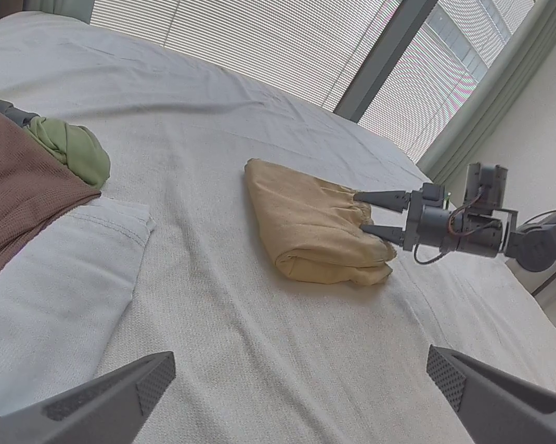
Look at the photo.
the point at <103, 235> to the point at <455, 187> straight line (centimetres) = 222.4
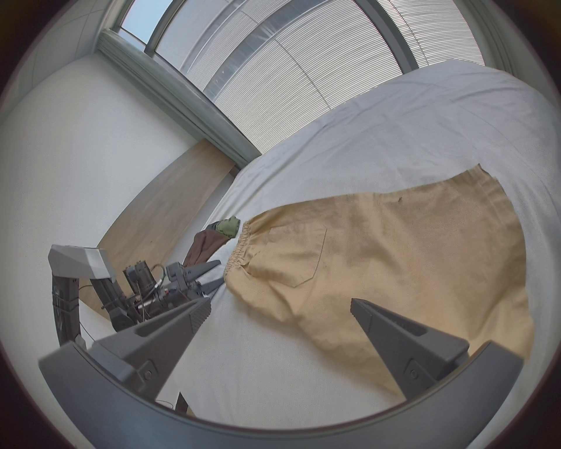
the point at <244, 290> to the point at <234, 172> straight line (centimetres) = 132.7
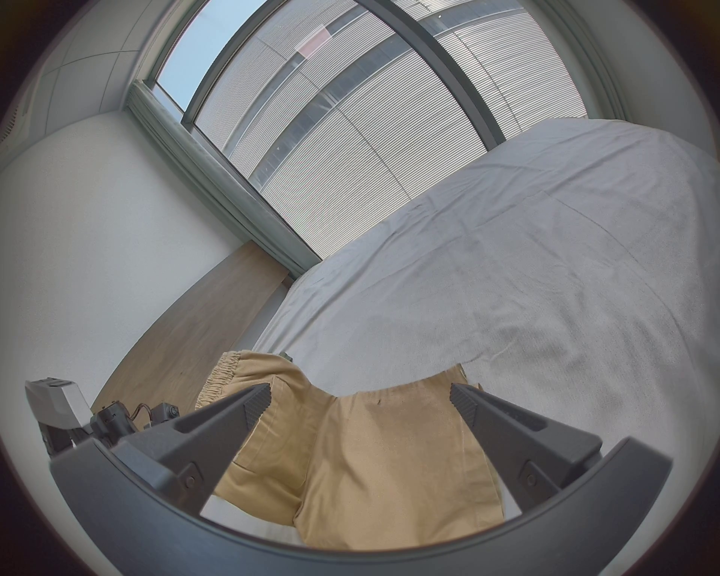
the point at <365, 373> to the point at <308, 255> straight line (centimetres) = 116.0
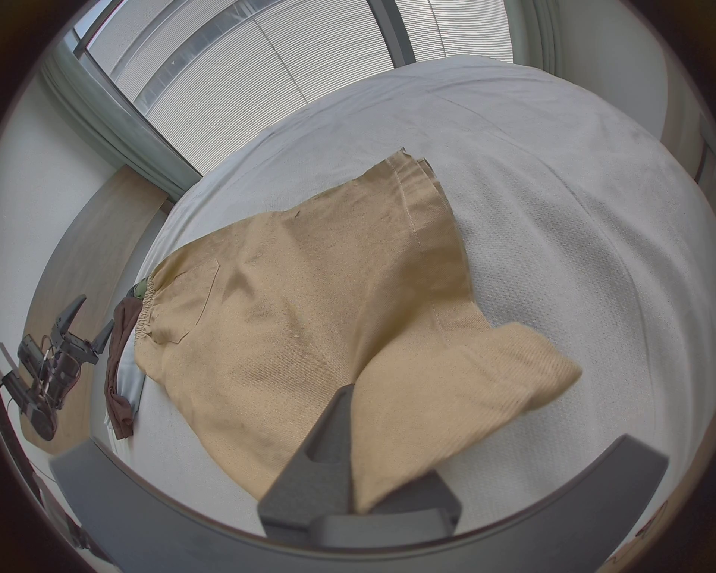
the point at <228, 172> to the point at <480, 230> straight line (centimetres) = 72.1
